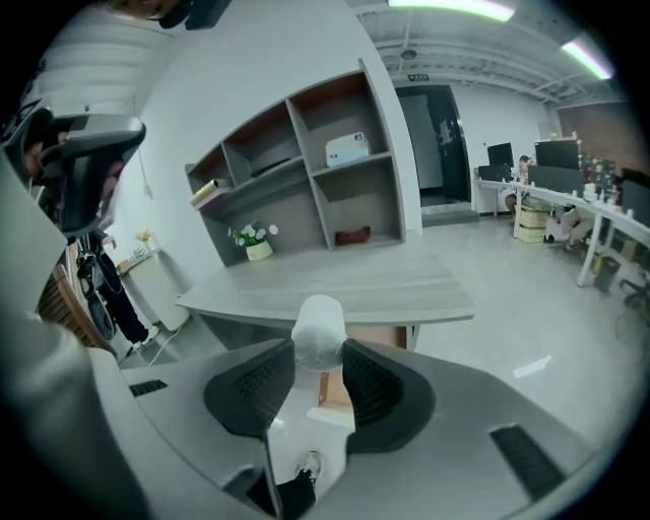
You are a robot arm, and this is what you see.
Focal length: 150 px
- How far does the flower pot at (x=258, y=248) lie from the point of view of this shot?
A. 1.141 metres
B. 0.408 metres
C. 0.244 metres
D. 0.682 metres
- D
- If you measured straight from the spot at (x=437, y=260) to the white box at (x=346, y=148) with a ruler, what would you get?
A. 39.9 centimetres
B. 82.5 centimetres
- A
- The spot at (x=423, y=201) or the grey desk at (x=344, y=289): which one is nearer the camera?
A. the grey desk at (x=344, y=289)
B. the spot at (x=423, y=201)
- A
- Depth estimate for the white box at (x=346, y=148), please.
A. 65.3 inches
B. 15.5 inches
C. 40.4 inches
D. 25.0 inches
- B
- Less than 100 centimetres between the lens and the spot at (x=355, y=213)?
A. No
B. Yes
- B
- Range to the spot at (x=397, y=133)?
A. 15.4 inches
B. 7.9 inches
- A
